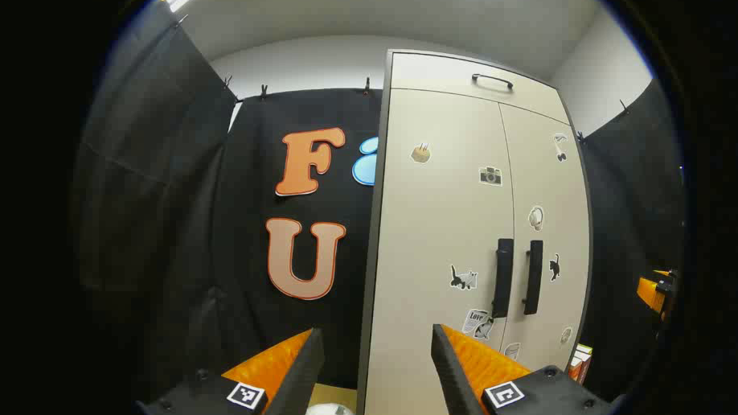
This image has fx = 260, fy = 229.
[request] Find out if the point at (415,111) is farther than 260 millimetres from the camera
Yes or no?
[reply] Yes.
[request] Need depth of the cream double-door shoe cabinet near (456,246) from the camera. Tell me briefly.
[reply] About 481 millimetres from the camera.
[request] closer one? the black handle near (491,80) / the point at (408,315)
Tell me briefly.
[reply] It's the point at (408,315).
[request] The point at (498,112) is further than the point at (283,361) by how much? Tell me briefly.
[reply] Approximately 451 millimetres.
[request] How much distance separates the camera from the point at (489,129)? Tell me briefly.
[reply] Estimated at 536 millimetres.
